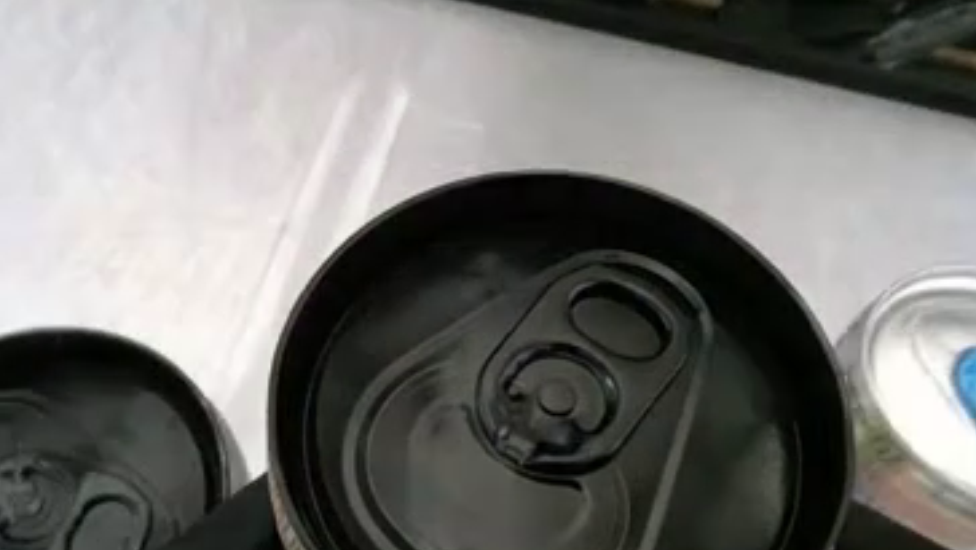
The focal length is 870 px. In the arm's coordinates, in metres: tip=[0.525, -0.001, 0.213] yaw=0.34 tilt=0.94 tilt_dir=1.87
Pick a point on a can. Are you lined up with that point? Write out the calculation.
Can: pixel (559, 465)
Spot straight below the gripper: (505, 504)
Gap right in the picture ≈ 0.000 m
Gap up in the picture ≈ -0.009 m (as if seen from straight overhead; perspective puts the point's pixel above the landing spot)
Picture right, in the arm's axes = (cos(yaw), sin(yaw)) = (cos(0.34), sin(0.34)) = (0.943, 0.333)
Picture up, in the arm's axes = (-sin(yaw), cos(yaw)) = (-0.333, 0.943)
Move = gap right × picture right + gap up × picture up = 0.000 × (0.943, 0.333) + (-0.009) × (-0.333, 0.943) = (0.003, -0.008) m
Goal = tip + move = (0.525, -0.001) + (0.003, -0.008) = (0.528, -0.009) m
Distance to move = √(0.003² + (-0.008)²) = 0.009 m
Lined up (within 0.02 m)? 0.009 < 0.02, so yes
